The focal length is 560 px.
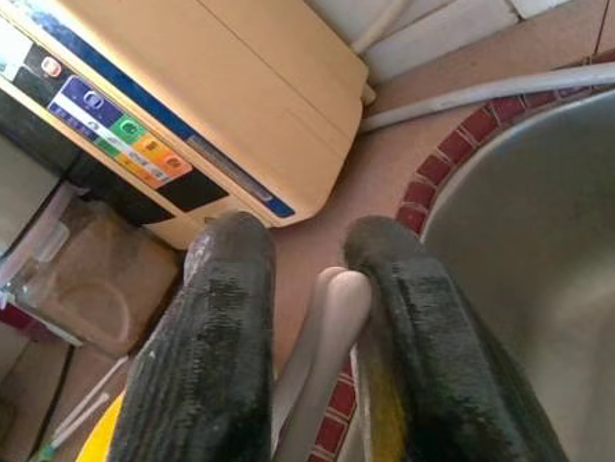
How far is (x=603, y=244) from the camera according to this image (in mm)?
370

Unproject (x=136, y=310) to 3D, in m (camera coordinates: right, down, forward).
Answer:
(-0.158, 0.073, 0.504)

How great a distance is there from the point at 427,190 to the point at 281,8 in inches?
6.51

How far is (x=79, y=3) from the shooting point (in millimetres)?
290

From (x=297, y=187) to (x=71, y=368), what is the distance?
423 millimetres

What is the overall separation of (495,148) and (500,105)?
0.027 meters

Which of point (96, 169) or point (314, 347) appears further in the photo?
point (96, 169)

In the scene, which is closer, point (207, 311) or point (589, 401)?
point (207, 311)

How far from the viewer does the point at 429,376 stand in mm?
63

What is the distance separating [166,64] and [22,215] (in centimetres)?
25.0

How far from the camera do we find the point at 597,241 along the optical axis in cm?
36.9

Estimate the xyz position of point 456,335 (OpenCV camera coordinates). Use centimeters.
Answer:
(1.7, 1.2, 6.7)

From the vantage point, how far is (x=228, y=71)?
346 mm

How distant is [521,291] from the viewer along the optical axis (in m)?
0.379

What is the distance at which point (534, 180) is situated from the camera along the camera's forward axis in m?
0.344

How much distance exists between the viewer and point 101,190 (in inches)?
18.85

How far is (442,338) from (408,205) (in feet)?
0.959

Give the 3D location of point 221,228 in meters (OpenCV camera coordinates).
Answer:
(-0.014, 0.000, 0.087)

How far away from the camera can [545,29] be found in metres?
0.354

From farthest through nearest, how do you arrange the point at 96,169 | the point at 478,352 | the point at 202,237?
the point at 96,169, the point at 202,237, the point at 478,352

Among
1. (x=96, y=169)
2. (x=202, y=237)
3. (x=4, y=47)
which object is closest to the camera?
(x=202, y=237)

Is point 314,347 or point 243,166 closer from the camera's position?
point 314,347

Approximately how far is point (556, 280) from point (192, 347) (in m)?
0.368
